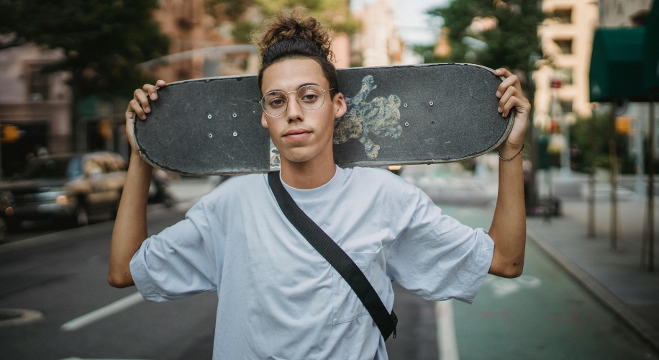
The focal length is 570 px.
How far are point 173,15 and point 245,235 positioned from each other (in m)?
38.7

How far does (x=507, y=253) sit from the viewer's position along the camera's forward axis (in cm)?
186

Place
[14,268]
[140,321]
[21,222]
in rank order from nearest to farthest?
[140,321] → [14,268] → [21,222]

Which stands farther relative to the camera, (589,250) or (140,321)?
(589,250)

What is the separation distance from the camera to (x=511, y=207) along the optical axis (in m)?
1.86

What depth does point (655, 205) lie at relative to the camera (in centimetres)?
1770

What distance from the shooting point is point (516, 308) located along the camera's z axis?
6.45 metres

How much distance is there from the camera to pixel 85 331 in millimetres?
5508

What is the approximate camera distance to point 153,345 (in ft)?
16.7

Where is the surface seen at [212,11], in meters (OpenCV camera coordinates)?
(-8.54, -12.28, 41.94)

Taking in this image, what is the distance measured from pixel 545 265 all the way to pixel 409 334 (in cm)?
458

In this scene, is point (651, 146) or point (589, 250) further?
point (589, 250)

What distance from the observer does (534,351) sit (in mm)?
4934

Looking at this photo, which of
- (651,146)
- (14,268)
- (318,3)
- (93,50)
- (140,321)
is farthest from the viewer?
(318,3)

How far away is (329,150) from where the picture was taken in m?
1.88

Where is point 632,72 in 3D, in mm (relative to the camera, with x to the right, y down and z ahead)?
(4353, -1548, 8258)

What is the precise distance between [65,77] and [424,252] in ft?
102

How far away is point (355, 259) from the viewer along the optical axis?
175cm

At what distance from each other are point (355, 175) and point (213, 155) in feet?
1.87

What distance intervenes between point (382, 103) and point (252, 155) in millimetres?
505

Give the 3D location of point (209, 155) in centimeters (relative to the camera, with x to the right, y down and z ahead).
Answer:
(-44, -9, 213)

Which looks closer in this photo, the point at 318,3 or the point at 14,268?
the point at 14,268

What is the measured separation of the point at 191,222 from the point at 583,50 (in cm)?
5977
